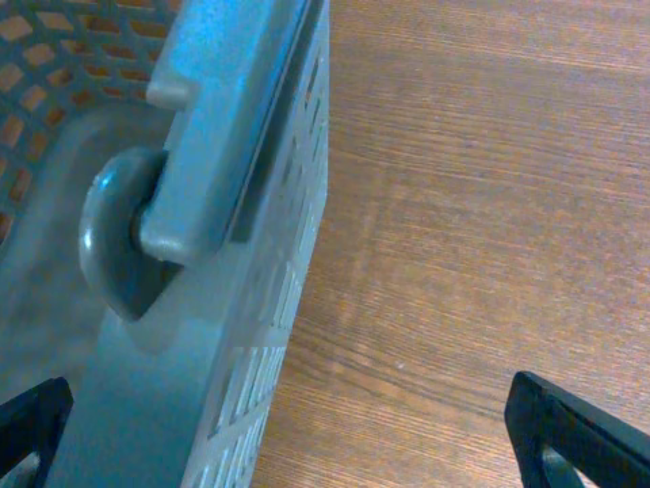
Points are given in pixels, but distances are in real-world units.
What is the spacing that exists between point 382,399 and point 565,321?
0.436 feet

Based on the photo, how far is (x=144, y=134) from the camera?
1.142ft

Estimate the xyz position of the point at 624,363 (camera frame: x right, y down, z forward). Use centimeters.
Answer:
(19.2, 7.7, 29.3)

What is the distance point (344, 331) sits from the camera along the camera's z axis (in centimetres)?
32.0

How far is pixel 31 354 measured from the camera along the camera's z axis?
30.5cm

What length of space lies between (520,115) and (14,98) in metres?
0.375

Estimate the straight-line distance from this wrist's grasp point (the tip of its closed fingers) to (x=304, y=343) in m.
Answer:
0.230

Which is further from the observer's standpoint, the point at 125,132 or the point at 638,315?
the point at 125,132

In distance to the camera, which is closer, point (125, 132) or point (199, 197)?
point (199, 197)

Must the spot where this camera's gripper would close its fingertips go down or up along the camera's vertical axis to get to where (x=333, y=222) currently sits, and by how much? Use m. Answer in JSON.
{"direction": "up", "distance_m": 0.050}

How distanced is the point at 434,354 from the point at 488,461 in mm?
73

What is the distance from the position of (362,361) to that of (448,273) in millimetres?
88

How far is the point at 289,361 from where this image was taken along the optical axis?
0.318 meters

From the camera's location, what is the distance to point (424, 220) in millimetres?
333

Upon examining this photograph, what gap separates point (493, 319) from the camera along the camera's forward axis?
12.20 inches

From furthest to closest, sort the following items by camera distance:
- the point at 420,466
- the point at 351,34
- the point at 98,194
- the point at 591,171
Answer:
the point at 351,34 → the point at 591,171 → the point at 420,466 → the point at 98,194

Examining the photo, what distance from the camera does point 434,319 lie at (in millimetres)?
314

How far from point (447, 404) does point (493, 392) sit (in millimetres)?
31

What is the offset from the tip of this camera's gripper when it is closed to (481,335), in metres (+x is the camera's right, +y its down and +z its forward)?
(0.114, 0.029, 0.213)

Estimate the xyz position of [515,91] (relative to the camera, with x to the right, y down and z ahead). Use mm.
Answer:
(147, -118, 351)

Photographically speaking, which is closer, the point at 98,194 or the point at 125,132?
the point at 98,194

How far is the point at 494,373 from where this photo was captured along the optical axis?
0.301 meters

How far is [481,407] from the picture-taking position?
0.973ft

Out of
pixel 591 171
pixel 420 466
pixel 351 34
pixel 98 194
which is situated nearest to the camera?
pixel 98 194

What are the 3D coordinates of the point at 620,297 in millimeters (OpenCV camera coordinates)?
(196, 36, 303)

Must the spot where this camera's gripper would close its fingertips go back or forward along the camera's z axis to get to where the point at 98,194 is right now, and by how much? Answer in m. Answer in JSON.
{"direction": "back", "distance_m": 0.035}

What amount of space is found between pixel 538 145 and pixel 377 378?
0.209 meters
